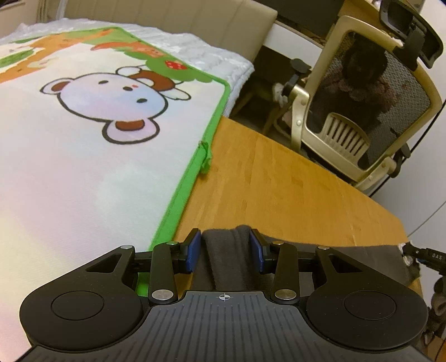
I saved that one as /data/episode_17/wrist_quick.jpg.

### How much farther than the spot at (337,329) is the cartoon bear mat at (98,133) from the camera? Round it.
17 cm.

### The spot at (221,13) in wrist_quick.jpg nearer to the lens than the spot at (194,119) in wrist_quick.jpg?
No.

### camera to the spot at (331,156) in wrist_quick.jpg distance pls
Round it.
69 cm.

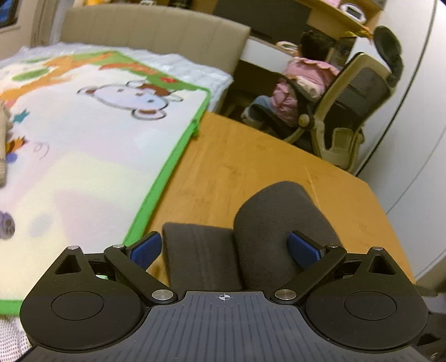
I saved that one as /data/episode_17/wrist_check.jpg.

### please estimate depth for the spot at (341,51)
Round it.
129 cm.

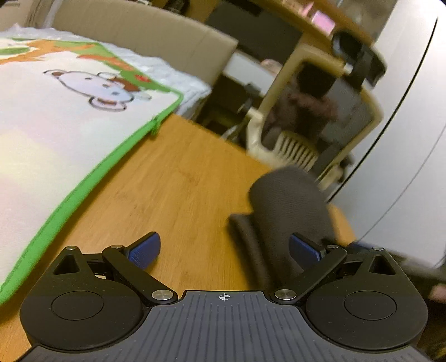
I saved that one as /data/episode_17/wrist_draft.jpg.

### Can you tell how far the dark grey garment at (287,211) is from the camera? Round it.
17 cm.

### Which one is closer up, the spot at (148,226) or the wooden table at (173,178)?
The spot at (148,226).

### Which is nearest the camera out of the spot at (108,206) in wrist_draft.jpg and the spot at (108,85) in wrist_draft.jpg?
The spot at (108,206) in wrist_draft.jpg.

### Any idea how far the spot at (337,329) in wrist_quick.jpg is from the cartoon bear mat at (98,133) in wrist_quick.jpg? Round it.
27 cm.

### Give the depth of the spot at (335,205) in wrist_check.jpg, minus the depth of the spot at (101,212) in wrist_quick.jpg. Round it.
24 cm.

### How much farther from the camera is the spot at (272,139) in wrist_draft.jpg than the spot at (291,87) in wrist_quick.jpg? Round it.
14 cm.

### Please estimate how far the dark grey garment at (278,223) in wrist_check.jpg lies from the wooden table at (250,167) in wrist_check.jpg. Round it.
23 cm.

